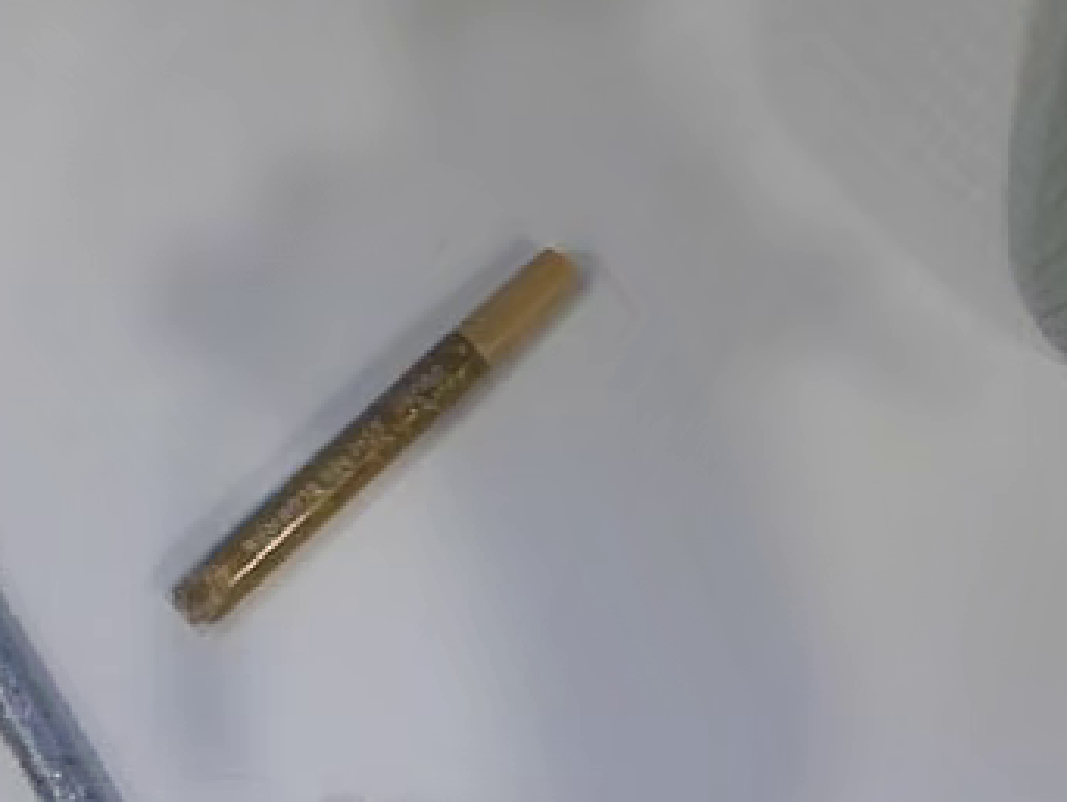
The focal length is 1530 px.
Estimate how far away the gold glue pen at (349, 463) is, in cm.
38.2
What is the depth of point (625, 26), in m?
0.396
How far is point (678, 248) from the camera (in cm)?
39.2
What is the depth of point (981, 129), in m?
0.393
